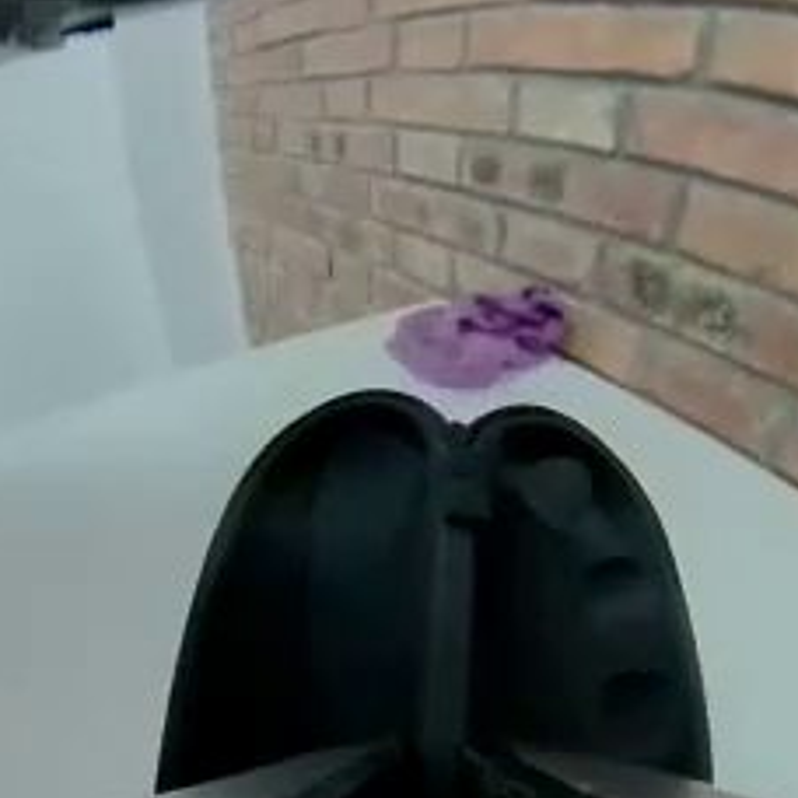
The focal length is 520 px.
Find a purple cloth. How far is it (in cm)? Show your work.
Pixel: (467, 344)
Edge pixels: (400, 359), (563, 322)
Size in the image = √((563 − 400)² + (359 − 322)²) = 167 px
Real size ≈ 14.9 cm
Depth = focal length × real size ÷ size in the image = 520 × 14.9 ÷ 167 = 46.4 cm
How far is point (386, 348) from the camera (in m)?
0.482
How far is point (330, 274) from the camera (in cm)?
78.8
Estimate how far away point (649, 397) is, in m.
0.414
